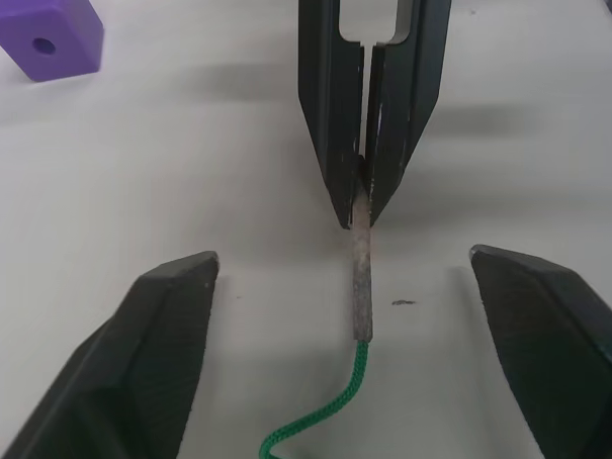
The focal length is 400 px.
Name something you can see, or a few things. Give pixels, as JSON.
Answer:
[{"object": "thin green cord lace", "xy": [360, 277]}]

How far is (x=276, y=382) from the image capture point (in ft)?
0.32

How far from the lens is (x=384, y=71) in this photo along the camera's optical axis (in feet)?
0.28

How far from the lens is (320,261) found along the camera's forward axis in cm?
11.2

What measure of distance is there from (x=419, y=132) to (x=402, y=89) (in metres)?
0.01

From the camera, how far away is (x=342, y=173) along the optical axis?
0.316ft

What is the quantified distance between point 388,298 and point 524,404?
0.04 m

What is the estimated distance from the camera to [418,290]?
0.11 m

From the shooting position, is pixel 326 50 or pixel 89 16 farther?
pixel 89 16

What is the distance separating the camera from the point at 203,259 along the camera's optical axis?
0.308ft

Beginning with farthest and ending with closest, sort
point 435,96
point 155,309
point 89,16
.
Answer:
point 89,16
point 435,96
point 155,309

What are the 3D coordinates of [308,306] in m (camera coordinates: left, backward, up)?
(-0.001, -0.107, -0.021)

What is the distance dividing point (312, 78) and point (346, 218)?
35 mm

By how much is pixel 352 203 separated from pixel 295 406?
0.05 meters

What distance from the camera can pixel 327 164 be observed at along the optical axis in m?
0.10

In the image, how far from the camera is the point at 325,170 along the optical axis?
0.320ft

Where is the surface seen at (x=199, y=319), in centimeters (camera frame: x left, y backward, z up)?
(2.3, -8.6, -1.9)

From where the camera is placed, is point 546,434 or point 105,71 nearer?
point 546,434
